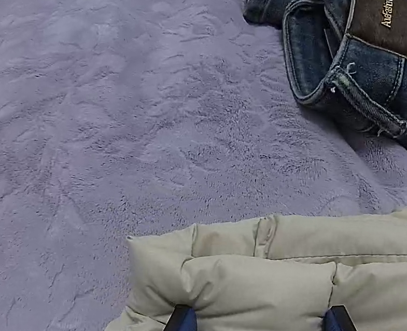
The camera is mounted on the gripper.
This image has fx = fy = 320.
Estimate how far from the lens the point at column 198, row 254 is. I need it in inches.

I'd estimate 4.7 inches.

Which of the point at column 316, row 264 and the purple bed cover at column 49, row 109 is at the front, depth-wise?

The point at column 316, row 264, I think.

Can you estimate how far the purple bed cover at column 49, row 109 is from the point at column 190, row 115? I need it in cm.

Roughly 9.7 centimetres.

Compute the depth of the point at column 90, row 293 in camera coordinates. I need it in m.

The camera is 0.133 metres from the point at column 90, row 293.

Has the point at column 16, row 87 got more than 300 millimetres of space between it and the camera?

nope

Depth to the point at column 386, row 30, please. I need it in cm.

Close to 18.2 centimetres.

